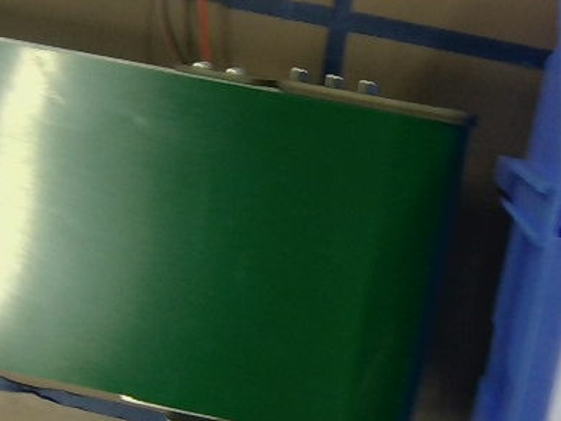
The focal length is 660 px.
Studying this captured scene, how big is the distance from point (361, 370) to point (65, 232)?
0.468 ft

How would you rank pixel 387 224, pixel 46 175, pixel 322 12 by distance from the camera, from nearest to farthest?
pixel 387 224 → pixel 46 175 → pixel 322 12

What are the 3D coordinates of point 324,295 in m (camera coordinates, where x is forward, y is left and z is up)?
(0.286, -0.019, -0.037)

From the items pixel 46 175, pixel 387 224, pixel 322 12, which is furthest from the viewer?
pixel 322 12

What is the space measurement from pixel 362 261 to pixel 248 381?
75 millimetres

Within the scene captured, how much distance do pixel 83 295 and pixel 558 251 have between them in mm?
203

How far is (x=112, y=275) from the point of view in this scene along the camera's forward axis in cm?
29.9

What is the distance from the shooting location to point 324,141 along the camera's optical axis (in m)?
0.276

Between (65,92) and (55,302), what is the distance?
0.304ft

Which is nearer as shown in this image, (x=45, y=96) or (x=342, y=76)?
(x=45, y=96)

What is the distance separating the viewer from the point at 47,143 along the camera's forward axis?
29.5 centimetres

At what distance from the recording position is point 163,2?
0.342 meters

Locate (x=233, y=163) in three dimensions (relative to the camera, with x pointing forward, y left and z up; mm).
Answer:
(283, 19, 20)

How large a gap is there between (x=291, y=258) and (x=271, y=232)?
14mm

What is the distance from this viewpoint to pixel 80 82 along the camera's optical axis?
0.941 feet

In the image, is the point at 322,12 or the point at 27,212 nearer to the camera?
the point at 27,212

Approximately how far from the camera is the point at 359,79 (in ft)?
1.087

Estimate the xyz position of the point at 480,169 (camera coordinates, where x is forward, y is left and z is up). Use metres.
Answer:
(0.329, -0.101, 0.021)

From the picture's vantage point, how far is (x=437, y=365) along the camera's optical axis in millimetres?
353

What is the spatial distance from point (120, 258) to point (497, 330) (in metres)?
0.183

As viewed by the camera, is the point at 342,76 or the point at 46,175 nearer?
the point at 46,175

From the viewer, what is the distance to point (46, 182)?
11.73 inches

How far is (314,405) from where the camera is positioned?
0.964ft
